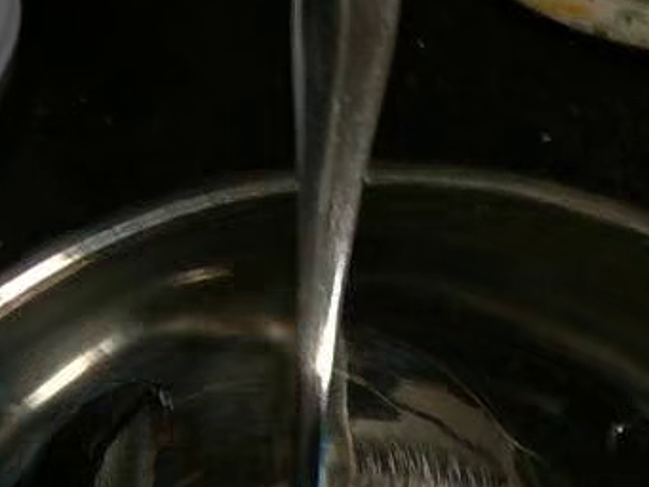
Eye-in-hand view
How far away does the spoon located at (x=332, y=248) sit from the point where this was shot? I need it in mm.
Around 103 millimetres.

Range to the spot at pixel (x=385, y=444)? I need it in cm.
Around 13.6 centimetres.

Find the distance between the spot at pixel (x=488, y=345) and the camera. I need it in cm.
Around 14.0 centimetres.

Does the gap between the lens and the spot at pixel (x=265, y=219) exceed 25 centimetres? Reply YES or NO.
NO.

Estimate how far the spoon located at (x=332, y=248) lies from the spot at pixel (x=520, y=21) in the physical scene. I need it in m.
Around 0.183 metres.

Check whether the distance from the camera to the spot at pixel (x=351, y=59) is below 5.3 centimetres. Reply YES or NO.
NO.

